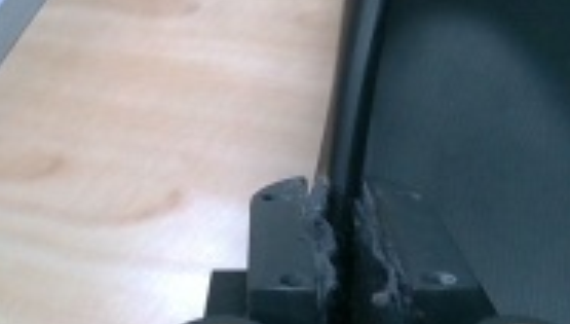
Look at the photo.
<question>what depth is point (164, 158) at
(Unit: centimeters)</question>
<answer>16.4 cm</answer>
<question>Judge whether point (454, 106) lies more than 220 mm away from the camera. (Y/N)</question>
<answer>N</answer>
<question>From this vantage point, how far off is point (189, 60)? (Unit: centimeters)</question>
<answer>18.2 cm</answer>
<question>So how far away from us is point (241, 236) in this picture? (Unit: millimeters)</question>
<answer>150 mm</answer>
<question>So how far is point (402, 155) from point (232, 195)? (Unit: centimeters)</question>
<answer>4.2 cm</answer>
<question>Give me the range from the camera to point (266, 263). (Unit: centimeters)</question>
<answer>8.1 cm</answer>
